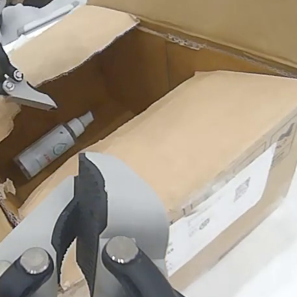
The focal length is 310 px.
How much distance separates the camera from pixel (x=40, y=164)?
About 37.9cm
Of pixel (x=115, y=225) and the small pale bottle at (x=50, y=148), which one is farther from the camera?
The small pale bottle at (x=50, y=148)
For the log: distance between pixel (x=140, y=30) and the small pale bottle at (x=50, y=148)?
About 17.4cm
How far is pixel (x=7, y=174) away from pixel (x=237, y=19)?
About 29.6cm
